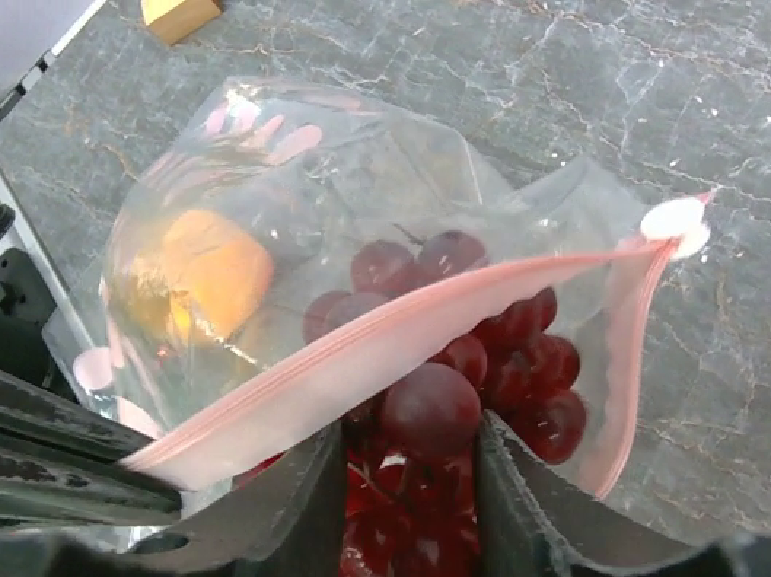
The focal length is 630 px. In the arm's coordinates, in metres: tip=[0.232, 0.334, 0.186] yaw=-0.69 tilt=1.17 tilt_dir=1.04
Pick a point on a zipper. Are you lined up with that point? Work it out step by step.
Zipper: at (386, 343)
Where the gripper would land if it went straight down: (409, 422)
Offset right in the image: about 0.005 m (measured in the arm's xy plane; from this camera angle, the point appears left of the landing spot)
Offset up in the image: about 0.012 m
Image right, in the arm's axes = (cos(yaw), sin(yaw)) = (cos(-0.69), sin(-0.69)) = (0.771, -0.637)
Image up, in the arm's axes = (-sin(yaw), cos(yaw)) = (0.637, 0.771)
Move = offset right * image right + offset up * image up = 0.005 * (0.771, -0.637) + 0.012 * (0.637, 0.771) = (0.011, 0.006) m
Goal = tip + move = (0.232, 0.334) + (0.011, 0.006) = (0.243, 0.340) m
Distance to move = sqrt(0.011^2 + 0.006^2) = 0.013 m
Lined up (within 0.02 m)? 0.013 < 0.02, so yes
